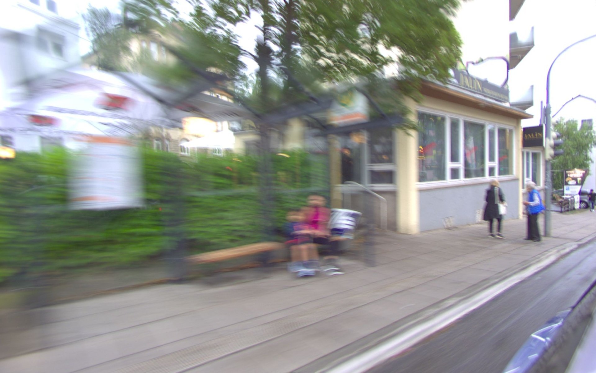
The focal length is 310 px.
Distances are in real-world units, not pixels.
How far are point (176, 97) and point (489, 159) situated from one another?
1392 centimetres

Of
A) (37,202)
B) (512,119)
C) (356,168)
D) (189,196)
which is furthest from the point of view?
(512,119)

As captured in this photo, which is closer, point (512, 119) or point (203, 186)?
point (203, 186)

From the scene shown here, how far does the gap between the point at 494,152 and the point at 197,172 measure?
14.0 meters

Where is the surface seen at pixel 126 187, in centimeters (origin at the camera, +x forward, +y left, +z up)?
(378, 205, -6)

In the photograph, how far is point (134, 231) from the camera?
3.89 meters

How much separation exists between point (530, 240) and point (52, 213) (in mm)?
10334

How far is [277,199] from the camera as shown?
5.45 metres

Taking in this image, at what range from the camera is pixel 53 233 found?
3.67 meters

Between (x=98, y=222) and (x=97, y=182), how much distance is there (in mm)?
619

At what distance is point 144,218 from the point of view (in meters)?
4.22

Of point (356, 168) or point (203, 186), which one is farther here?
point (356, 168)

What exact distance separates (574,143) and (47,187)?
61.0 meters

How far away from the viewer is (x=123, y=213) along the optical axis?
4.00m

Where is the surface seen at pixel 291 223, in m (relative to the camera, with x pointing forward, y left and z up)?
(4.80, 0.05, -0.60)

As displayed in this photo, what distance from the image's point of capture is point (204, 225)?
448 centimetres

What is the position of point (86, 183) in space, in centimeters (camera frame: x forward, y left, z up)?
(351, 236, -1)

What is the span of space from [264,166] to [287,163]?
1.42 ft

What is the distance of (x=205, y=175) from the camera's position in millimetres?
4678

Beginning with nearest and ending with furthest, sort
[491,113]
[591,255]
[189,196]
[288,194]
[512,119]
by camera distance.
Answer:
[189,196]
[288,194]
[591,255]
[491,113]
[512,119]

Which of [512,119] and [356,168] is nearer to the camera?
[356,168]

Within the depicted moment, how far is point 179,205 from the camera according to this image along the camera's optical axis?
443 cm

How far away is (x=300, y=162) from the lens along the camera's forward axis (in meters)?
5.82
